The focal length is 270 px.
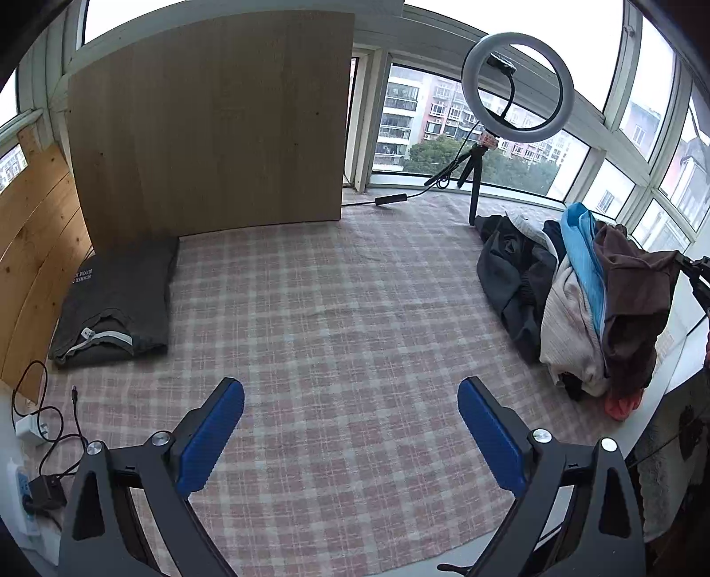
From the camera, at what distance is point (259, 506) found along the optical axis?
0.717 ft

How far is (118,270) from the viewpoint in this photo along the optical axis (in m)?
0.35

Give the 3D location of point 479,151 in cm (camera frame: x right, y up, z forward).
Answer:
(28.7, 33.2, 49.8)

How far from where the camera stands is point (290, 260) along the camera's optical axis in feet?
1.45

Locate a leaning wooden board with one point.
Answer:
(213,129)

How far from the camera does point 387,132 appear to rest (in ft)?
1.84

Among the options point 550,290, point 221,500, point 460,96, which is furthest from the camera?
point 460,96

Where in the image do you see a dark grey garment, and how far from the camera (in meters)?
(510, 271), 0.423 meters

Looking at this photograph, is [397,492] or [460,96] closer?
[397,492]

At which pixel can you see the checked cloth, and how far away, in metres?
(333,320), 0.381 metres

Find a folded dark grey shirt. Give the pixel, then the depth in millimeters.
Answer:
[116,306], 307 millimeters

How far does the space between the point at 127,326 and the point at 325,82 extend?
1.600 ft

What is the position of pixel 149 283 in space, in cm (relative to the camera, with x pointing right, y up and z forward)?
(-31.5, 2.6, 34.4)

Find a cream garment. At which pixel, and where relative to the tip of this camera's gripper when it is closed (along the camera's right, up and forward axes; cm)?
[564,324], offset (31.6, -0.1, 18.5)

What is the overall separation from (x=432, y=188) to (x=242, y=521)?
0.79m

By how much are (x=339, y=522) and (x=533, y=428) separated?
0.29 meters

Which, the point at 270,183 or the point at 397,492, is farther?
the point at 270,183

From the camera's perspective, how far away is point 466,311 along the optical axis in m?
0.42

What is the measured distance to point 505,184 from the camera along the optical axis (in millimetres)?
741

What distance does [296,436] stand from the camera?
10.85 inches

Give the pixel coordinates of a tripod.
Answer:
(517, 89)

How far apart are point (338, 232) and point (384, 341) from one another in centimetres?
23.6

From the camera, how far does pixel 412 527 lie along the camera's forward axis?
219mm
